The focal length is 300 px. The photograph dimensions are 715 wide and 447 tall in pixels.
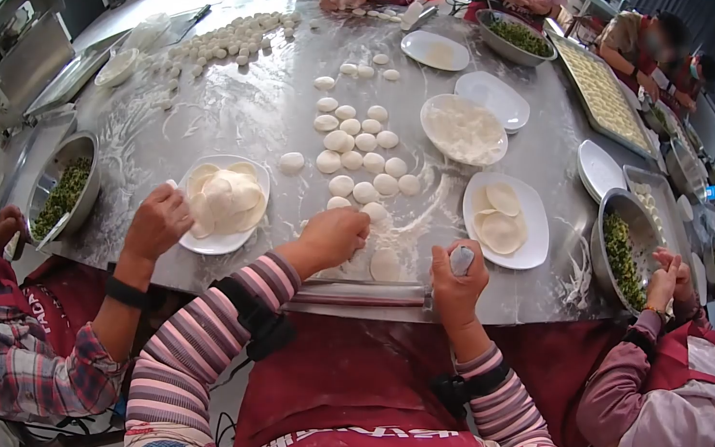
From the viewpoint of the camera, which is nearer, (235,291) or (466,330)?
(235,291)

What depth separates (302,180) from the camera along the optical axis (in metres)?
0.50

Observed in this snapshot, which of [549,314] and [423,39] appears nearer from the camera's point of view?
[549,314]

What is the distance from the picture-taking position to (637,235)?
471mm

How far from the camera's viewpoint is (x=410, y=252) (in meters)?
0.46

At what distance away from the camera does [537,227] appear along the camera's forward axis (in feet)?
1.57

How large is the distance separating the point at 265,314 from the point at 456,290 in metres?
0.22

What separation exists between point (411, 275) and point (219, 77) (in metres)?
0.64

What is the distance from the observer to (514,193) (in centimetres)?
50.4

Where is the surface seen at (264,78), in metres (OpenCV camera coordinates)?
(-0.218, -0.342, 0.615)

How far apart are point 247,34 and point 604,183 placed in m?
1.02

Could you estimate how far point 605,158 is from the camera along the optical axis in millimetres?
567

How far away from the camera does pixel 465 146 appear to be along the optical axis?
514 millimetres

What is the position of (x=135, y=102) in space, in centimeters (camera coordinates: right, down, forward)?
(-59.8, -33.1, 58.3)

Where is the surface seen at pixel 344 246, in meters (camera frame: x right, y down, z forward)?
(-0.017, 0.029, 0.382)

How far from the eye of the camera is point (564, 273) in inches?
18.22

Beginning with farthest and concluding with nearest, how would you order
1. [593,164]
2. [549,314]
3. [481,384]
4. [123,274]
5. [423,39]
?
[423,39], [593,164], [549,314], [481,384], [123,274]

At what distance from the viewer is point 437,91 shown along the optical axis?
0.62 meters

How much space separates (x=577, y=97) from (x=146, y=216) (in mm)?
1165

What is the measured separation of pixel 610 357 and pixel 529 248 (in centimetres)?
24.6

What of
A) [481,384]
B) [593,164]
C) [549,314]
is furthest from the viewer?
[593,164]

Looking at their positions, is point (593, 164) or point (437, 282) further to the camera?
point (593, 164)

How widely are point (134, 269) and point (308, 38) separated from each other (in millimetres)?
703
